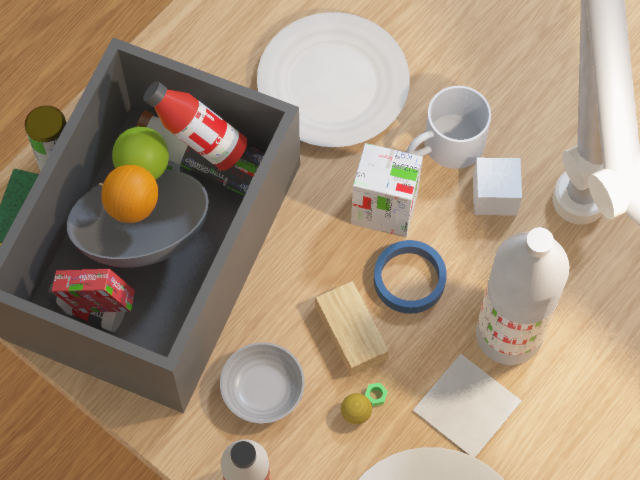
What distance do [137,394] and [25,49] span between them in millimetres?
1272

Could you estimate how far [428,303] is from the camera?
2.096 metres

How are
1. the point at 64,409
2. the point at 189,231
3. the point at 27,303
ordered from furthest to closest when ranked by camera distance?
the point at 64,409 > the point at 189,231 > the point at 27,303

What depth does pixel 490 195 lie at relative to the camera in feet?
6.947

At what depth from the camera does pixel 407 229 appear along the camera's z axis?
213.1 cm

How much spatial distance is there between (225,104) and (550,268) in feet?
1.639

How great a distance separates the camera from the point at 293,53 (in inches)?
88.81

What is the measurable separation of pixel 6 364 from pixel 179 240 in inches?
39.35

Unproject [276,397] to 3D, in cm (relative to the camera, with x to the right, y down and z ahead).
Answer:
(-5.6, 20.1, 206.6)

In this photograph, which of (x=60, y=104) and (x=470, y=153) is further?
(x=60, y=104)

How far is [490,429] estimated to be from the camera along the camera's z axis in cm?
204.9

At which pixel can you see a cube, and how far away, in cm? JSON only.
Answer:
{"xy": [497, 186], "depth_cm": 212.3}

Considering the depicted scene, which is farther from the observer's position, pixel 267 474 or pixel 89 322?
pixel 89 322

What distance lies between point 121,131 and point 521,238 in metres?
0.630

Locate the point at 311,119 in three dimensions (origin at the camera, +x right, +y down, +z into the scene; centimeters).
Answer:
(-1.2, -16.5, 221.8)

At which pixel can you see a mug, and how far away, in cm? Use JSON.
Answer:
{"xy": [455, 128], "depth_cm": 221.6}

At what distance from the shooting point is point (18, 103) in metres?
3.110

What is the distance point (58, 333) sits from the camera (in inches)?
77.18

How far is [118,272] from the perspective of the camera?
2133 millimetres
